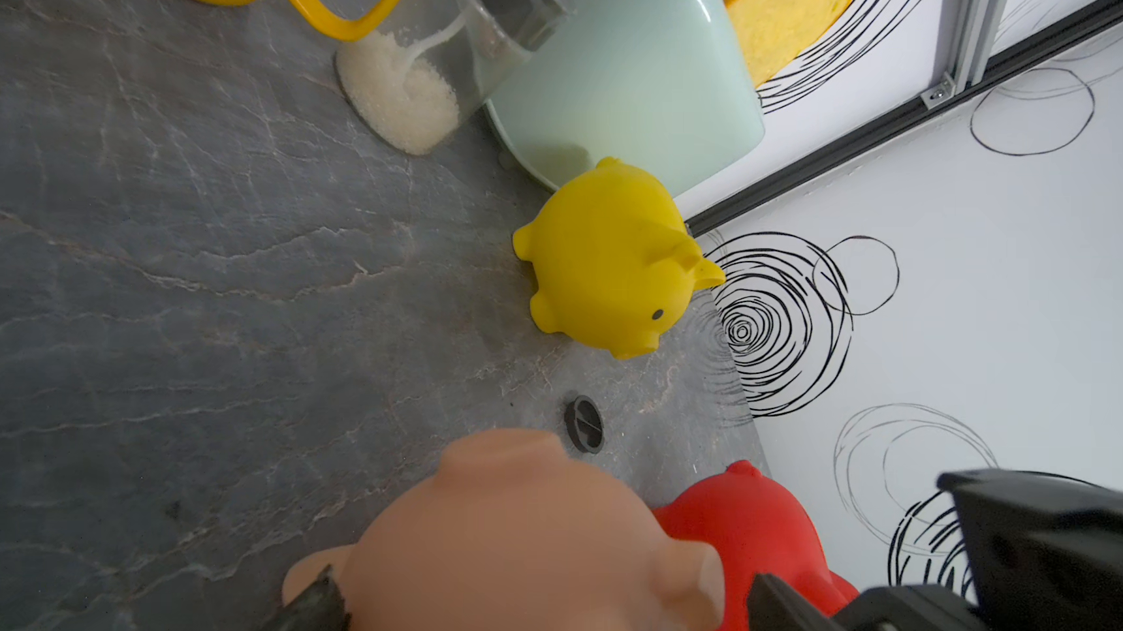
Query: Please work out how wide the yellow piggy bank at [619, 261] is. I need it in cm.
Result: 11.0cm.
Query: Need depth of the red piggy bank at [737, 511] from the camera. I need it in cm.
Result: 29.1cm.
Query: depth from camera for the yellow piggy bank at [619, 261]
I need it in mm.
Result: 254mm.
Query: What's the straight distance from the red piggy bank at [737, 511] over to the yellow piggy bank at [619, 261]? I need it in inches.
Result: 6.9in.
